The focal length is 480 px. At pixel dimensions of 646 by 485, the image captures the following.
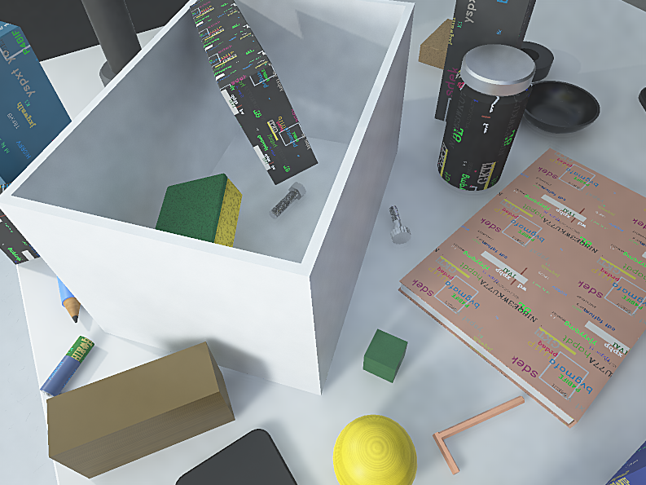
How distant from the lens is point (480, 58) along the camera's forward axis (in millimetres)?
427

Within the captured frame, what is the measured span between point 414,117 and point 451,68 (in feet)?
0.259

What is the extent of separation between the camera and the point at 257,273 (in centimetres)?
25.9

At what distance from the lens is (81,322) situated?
1.403ft

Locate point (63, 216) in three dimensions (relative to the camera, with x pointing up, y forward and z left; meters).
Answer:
(0.015, 0.277, 0.151)

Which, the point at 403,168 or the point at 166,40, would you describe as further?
the point at 403,168

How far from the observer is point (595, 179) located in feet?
1.620

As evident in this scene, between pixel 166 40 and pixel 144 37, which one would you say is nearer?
pixel 166 40

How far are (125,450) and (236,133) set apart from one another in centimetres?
37.1

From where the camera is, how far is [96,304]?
0.372 meters

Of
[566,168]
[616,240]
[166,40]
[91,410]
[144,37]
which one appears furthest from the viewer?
[144,37]

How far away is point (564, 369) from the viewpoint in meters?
0.371

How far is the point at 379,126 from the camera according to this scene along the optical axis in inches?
14.60

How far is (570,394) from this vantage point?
358 millimetres

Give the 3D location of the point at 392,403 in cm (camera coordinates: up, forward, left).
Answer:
(-12.6, 37.4, -5.4)

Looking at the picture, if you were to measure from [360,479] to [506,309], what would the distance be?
193 millimetres

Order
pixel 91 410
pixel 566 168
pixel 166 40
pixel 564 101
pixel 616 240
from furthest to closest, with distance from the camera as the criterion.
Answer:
pixel 564 101
pixel 566 168
pixel 616 240
pixel 166 40
pixel 91 410

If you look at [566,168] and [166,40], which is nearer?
[166,40]

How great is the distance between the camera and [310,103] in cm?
53.0

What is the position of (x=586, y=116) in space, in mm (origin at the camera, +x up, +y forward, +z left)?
(148, 561, -311)

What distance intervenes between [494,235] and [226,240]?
0.251 m

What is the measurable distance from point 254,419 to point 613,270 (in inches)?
13.22

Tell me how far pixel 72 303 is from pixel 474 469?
359 mm
